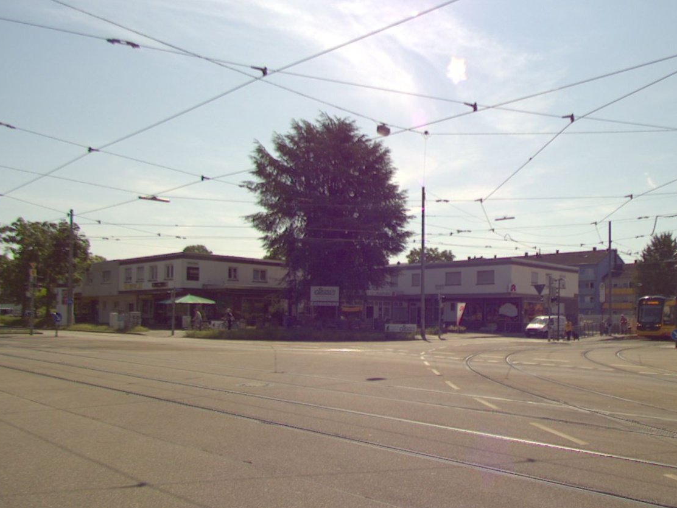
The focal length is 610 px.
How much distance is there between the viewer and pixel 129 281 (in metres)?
67.3

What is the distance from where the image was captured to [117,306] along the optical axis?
73.9 meters

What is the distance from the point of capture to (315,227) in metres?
49.2

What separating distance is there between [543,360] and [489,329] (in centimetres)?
3864

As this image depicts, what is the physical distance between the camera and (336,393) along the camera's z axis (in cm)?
1220

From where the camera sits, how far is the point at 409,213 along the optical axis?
53121 millimetres

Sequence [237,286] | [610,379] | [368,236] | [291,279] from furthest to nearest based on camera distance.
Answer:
[237,286] → [291,279] → [368,236] → [610,379]

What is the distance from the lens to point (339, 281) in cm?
5380

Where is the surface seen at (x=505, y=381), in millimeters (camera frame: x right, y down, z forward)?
(4211, 3107, 14802)

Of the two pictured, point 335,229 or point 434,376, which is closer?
point 434,376

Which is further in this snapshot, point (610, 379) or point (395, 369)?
point (395, 369)

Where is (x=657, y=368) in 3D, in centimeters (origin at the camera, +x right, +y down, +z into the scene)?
(1096, 380, 1947)

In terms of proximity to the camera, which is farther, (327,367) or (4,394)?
(327,367)

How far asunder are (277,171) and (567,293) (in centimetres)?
3382

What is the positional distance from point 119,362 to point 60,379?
566cm

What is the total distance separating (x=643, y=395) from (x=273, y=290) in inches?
2174

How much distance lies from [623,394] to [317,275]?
139ft

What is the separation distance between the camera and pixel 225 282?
6180 cm

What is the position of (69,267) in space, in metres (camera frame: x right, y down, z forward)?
(-27.15, 1.46, 66.46)

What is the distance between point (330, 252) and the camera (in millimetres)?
49026

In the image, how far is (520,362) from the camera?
22345 millimetres

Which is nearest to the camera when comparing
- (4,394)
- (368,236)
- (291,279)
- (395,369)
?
(4,394)

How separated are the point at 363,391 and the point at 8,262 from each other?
225 feet
